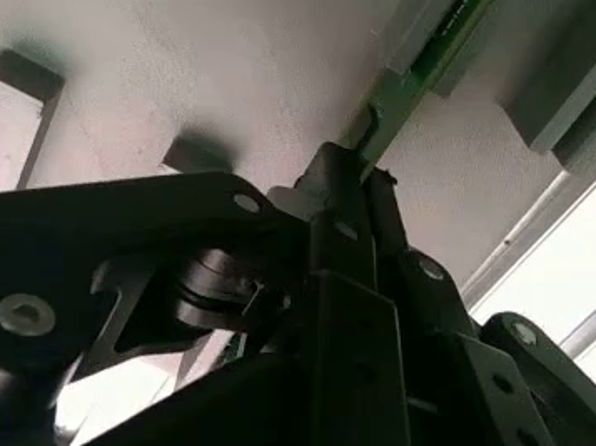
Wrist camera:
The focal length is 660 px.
Input: Which one is closer to the lens, point column 141, row 273 or point column 79, row 131, in this image?
Output: point column 141, row 273
Input: Distance between point column 60, row 248 and point column 298, row 241 please
Measure in cm. Leave out the unit.
Output: 4.7
Input: Can you tell me whether point column 428, row 27 or point column 60, row 248 is closer to the camera?
Output: point column 60, row 248
Input: What's the extra depth of point column 560, row 238 beyond point column 298, row 241, in cm? Leave out the unit.
Output: 6.5
Input: Taking 7 cm as the threshold, is point column 281, row 166 beyond it from the camera? (Y/N)
Output: Y
Input: Estimate, in the real 3D scene, the distance from point column 79, row 131 to point column 281, row 166. Measure in cm. Leave out the unit.
Output: 5.2
Input: Measure how far point column 428, row 27 and point column 141, row 273 are from each other. Measure in cm. Leave out the unit.
Output: 7.4
